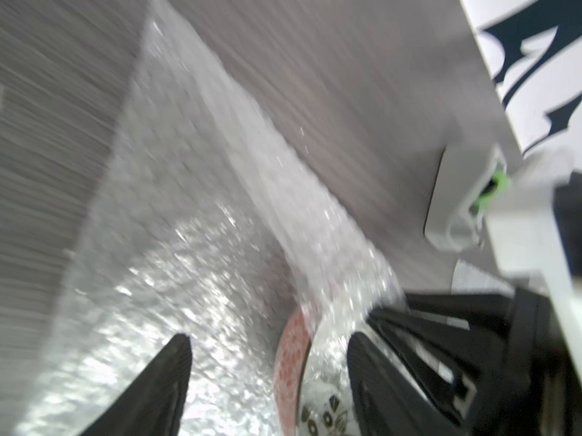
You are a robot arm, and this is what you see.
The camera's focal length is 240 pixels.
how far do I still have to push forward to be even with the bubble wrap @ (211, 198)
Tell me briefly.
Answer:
0.069 m forward.
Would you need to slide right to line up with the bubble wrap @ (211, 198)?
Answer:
no
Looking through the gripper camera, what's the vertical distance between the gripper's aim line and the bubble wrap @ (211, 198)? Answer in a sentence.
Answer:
Moving 0.029 m up aligns it.
